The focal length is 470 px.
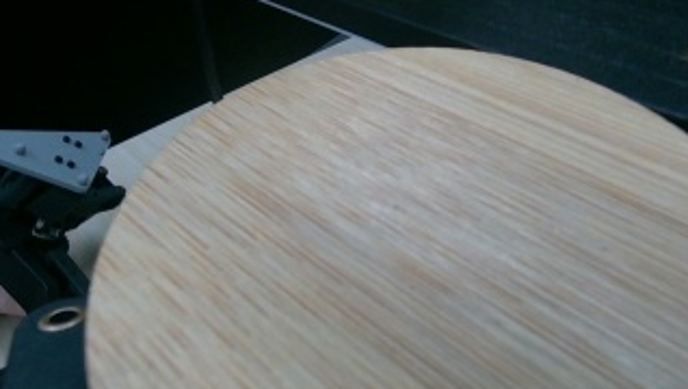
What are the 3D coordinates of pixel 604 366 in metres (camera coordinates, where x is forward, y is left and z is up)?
(0.050, -0.028, -0.018)

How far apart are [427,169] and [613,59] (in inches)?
4.60

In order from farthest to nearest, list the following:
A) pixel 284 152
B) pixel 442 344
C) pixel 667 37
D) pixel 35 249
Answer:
pixel 35 249 > pixel 667 37 > pixel 284 152 > pixel 442 344

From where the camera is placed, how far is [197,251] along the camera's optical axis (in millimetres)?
64

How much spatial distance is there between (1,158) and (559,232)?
0.29 metres

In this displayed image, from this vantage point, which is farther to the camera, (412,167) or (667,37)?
(667,37)

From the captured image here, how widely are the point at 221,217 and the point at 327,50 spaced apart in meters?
0.62

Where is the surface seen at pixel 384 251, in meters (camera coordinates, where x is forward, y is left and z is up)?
(0.062, -0.005, -0.007)

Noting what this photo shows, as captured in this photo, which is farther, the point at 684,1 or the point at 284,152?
the point at 684,1

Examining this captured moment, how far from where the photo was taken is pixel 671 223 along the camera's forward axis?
60mm

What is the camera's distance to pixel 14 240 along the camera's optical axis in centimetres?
28.5

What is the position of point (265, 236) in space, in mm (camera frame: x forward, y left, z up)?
(65, 11, -6)

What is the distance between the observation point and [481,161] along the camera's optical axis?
70mm

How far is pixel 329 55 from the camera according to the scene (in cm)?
63.8

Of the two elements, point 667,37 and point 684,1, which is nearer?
point 667,37

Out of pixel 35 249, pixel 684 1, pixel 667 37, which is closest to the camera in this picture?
pixel 667 37

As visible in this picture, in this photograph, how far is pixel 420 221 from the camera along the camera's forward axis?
0.210ft

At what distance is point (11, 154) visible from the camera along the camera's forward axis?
262 millimetres

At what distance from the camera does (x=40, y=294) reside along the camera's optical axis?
0.28 m

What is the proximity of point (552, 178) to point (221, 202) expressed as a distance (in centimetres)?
4.8

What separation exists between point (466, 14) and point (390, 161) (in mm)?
136

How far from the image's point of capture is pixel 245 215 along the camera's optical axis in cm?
6.8
